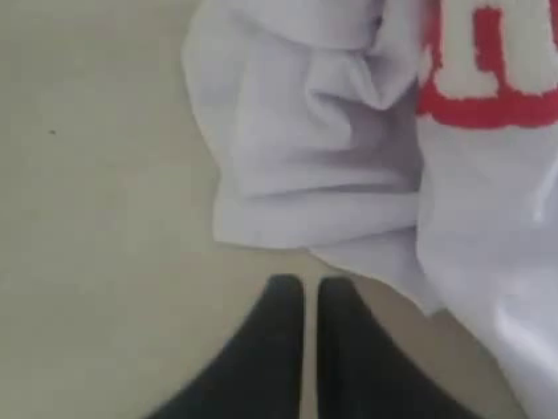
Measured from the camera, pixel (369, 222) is 29 cm away.
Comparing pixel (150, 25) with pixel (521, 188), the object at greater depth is pixel (150, 25).
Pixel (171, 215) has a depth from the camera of 27 cm.
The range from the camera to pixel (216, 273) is 27 cm.
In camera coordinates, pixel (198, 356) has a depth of 26 cm.
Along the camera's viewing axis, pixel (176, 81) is 29 cm out.
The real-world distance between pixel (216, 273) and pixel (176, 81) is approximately 9 cm.
